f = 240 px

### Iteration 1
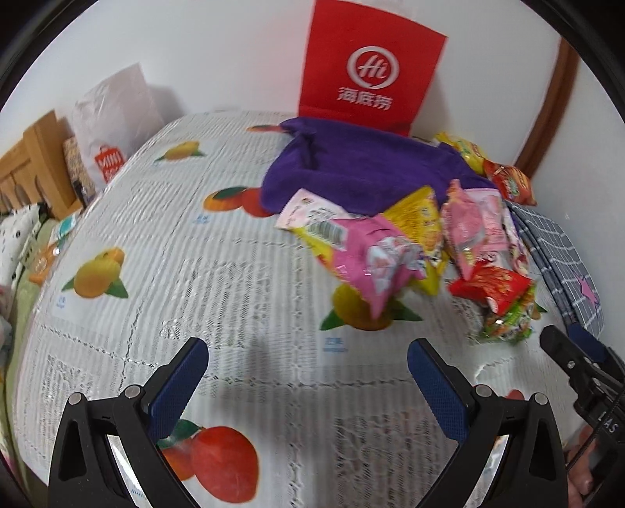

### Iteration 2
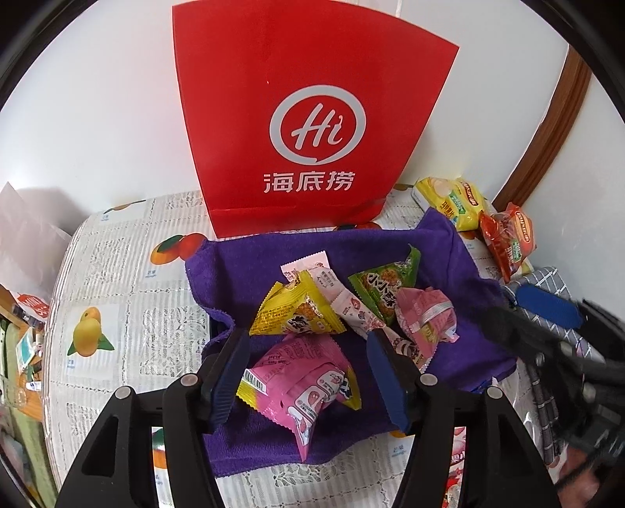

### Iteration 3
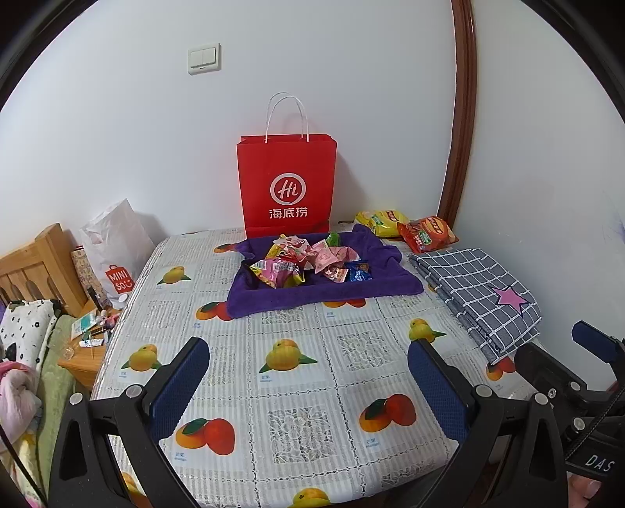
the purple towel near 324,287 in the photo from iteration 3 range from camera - 44.1 cm.
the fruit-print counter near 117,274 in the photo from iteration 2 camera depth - 24.2 cm.
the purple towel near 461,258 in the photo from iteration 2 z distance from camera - 28.1 cm.
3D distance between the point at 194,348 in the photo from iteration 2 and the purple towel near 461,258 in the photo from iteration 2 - 34.6 cm.
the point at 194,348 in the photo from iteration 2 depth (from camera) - 21.2 cm.
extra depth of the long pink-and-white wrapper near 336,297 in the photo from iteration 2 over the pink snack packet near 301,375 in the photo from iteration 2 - 7.9 cm.
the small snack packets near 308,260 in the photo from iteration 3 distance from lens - 49.5 cm.
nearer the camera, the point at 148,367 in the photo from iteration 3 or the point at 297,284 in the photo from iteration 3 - The point at 148,367 in the photo from iteration 3.
